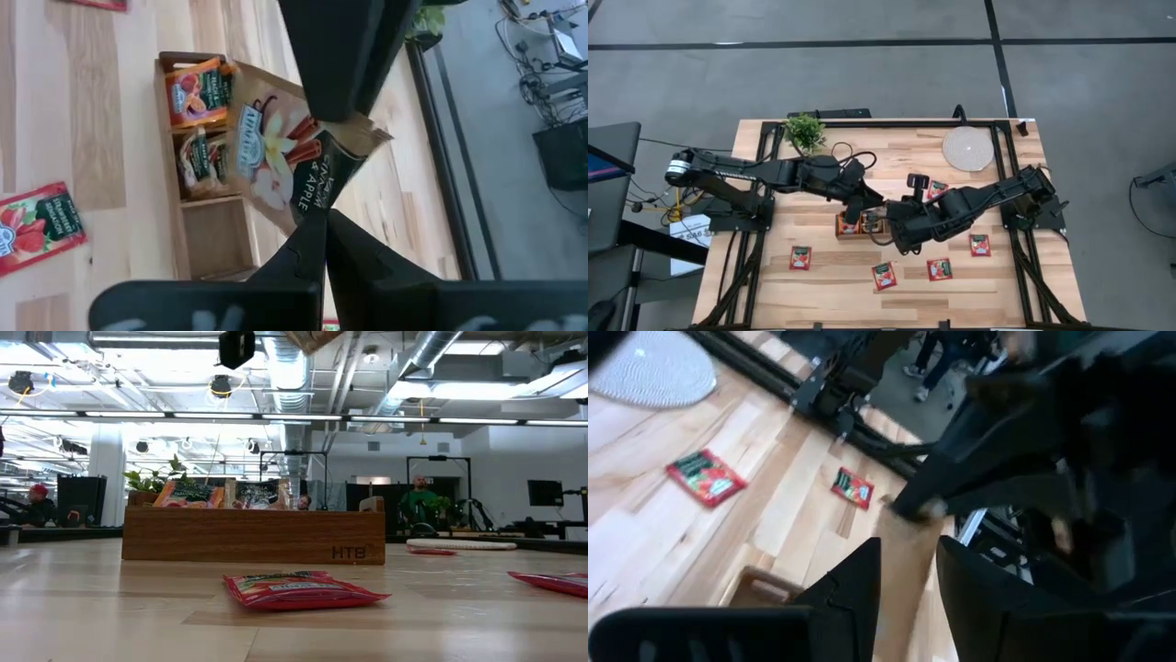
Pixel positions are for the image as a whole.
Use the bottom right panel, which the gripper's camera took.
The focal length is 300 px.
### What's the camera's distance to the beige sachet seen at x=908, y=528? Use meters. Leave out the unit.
0.142

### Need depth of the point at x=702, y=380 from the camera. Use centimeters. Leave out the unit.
46.6

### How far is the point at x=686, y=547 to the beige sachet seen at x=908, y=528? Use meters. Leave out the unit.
0.300

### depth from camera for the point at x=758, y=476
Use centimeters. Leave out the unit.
43.8

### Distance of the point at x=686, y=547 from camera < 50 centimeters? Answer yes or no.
Yes

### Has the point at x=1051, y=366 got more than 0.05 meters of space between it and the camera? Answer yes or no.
Yes

